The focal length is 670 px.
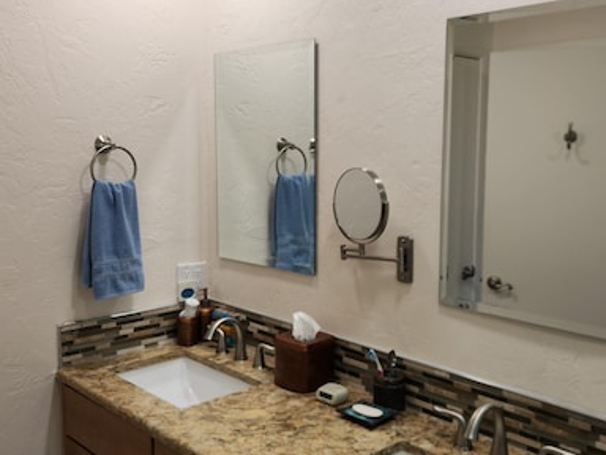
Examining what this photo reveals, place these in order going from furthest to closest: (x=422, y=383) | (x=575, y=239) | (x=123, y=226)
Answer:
(x=123, y=226) → (x=422, y=383) → (x=575, y=239)

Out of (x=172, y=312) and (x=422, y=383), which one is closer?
(x=422, y=383)

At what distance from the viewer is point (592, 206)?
141cm

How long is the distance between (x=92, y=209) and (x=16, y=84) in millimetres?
425

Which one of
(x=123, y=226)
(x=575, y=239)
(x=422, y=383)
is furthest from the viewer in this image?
(x=123, y=226)

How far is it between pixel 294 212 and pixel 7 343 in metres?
0.96

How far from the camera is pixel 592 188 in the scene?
1409 millimetres

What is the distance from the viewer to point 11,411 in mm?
2073

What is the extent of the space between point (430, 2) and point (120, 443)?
1441 mm

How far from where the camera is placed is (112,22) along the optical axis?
215 cm

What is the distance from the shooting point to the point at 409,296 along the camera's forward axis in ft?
5.86

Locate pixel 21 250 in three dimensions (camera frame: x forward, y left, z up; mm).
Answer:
(2042, 851, -69)

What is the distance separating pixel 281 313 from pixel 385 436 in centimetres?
66

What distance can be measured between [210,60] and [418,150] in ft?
3.17

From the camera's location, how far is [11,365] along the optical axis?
2.06 meters

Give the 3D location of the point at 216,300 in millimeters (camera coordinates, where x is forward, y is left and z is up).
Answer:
(2437, 312, -266)

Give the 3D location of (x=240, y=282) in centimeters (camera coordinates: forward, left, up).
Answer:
(233, 22, -19)

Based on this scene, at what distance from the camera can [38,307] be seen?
210cm

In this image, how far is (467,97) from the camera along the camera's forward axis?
5.29ft

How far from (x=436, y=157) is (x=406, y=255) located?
270mm

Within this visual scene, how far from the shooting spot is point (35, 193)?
6.73 ft

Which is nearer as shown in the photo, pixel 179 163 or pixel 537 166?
pixel 537 166
